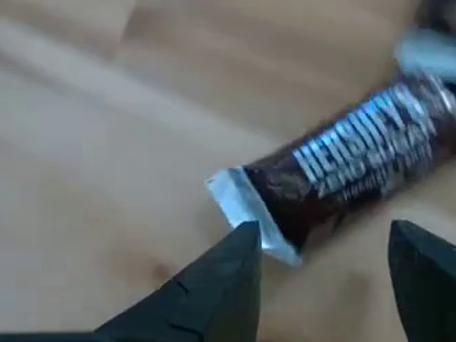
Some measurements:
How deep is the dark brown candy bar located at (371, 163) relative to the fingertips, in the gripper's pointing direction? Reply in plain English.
The dark brown candy bar located at (371, 163) is 10 millimeters ahead.
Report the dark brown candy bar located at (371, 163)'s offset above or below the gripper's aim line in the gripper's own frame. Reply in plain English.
A correction of 16 millimeters up.
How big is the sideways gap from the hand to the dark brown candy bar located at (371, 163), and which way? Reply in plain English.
10 millimeters right, more or less.
